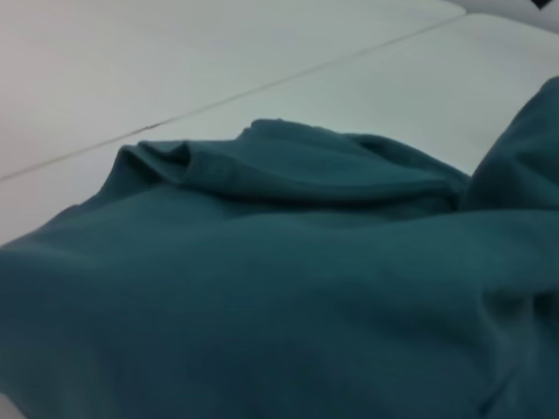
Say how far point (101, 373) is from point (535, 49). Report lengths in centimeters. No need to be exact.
59 centimetres

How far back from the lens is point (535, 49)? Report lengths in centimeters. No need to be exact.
67 centimetres

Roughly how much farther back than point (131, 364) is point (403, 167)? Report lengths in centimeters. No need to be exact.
15 centimetres

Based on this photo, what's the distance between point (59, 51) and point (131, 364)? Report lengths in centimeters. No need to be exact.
39 centimetres

